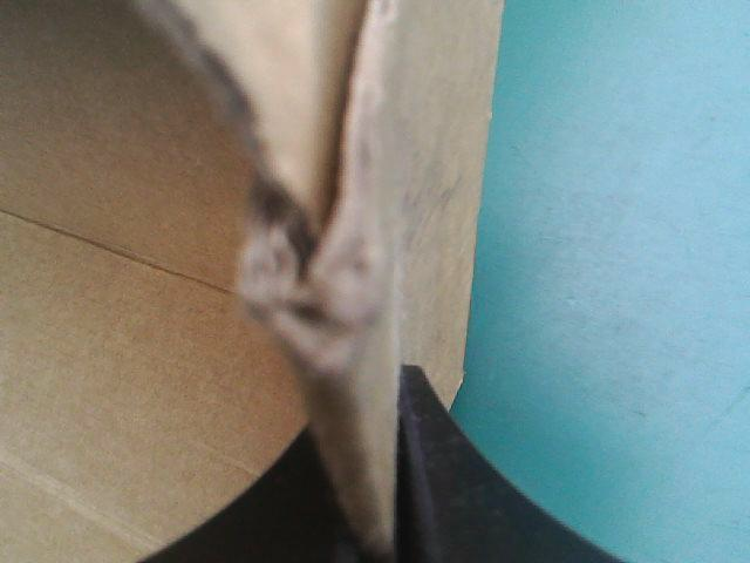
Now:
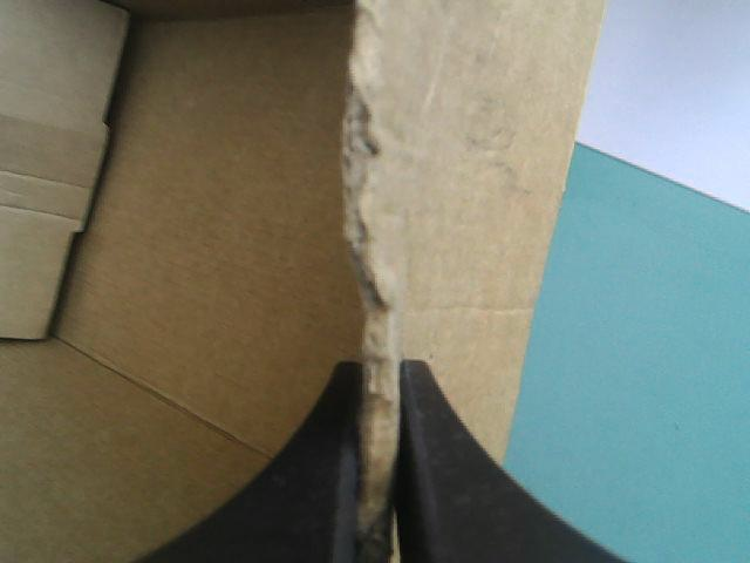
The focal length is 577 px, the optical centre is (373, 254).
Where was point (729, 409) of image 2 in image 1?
out of view
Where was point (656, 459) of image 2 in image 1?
out of view
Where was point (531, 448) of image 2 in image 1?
[673, 64]
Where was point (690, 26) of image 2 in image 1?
out of view
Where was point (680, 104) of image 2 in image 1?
out of view
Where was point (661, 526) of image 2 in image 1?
out of view
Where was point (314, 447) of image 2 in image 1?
on the gripper
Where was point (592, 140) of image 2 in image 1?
out of view
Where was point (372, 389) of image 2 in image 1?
moved
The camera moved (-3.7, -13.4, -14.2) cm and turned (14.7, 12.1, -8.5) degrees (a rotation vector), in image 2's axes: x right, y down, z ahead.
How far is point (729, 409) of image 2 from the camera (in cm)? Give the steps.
Match in image 1: out of view, so can't triangulate
Depth ≈ 41.8 cm
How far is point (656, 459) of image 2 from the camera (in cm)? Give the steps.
Match in image 1: out of view, so can't triangulate
Depth ≈ 40.5 cm
